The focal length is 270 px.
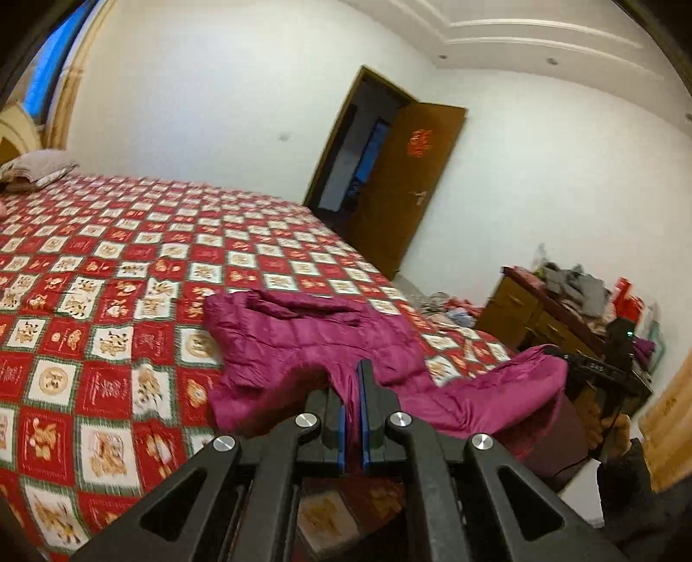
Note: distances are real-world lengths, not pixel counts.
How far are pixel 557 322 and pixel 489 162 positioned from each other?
5.046 feet

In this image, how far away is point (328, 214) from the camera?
4.46 metres

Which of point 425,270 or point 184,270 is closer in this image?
point 184,270

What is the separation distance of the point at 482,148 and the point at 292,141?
5.739 ft

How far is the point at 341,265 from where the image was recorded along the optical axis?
35.18 inches

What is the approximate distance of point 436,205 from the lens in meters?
2.38

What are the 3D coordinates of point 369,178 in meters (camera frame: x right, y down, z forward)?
(0.244, -1.428, 2.951)

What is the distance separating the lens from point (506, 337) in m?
1.30

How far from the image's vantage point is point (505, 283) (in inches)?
52.08

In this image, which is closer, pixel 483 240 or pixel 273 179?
pixel 483 240

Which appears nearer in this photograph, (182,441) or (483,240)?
(182,441)

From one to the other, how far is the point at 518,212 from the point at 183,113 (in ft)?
9.14

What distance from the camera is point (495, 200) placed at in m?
1.85

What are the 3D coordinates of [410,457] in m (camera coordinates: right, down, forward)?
(0.017, 0.043, 0.062)

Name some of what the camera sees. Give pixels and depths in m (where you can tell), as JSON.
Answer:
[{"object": "magenta quilted jacket", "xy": [303, 346]}, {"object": "hem", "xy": [541, 368]}, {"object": "wooden cabinet", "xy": [532, 320], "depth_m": 1.186}]

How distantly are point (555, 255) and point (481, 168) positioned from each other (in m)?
1.02

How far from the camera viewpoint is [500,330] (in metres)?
1.33

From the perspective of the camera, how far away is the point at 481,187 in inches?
77.12
